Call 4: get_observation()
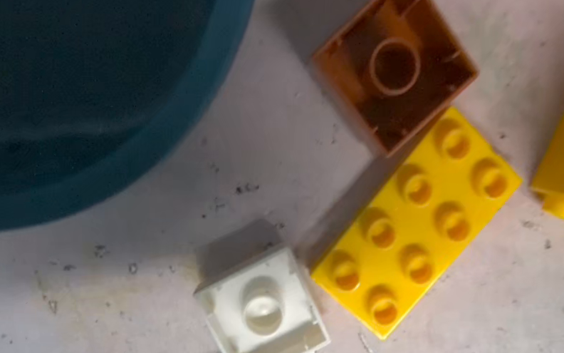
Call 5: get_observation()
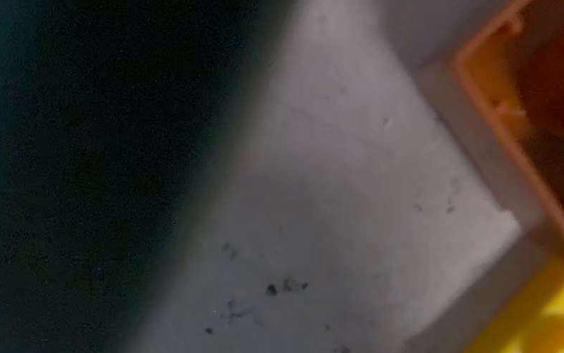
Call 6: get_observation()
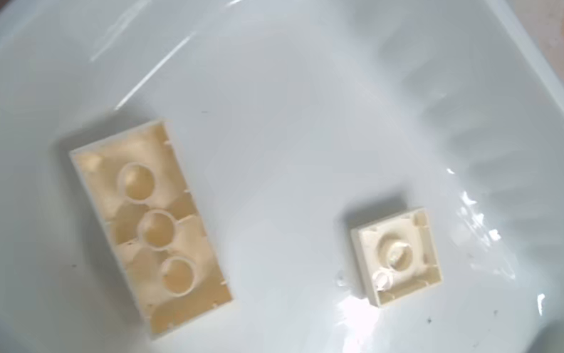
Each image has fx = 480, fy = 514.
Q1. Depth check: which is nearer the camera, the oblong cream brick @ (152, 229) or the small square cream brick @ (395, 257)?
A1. oblong cream brick

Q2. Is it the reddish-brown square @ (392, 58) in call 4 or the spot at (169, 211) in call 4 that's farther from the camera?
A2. spot at (169, 211) in call 4

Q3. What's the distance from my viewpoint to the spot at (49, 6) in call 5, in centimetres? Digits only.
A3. 7.6

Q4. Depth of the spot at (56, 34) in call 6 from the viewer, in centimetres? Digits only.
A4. 13.2

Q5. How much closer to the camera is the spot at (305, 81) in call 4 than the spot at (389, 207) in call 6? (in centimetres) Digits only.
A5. 5.5

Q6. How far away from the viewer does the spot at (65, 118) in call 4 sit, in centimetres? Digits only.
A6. 14.6

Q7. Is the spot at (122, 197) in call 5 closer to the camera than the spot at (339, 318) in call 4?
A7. yes

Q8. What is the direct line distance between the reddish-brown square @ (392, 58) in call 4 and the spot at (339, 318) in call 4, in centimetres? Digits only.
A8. 7.8

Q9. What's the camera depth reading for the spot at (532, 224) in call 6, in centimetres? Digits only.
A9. 19.8

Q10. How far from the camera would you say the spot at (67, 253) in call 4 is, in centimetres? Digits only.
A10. 15.2

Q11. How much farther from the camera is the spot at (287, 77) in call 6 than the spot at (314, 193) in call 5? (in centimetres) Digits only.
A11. 11.9

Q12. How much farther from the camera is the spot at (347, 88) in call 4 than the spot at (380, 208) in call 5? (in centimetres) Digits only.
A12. 5.6

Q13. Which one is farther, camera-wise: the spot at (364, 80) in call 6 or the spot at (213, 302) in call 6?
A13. spot at (364, 80) in call 6

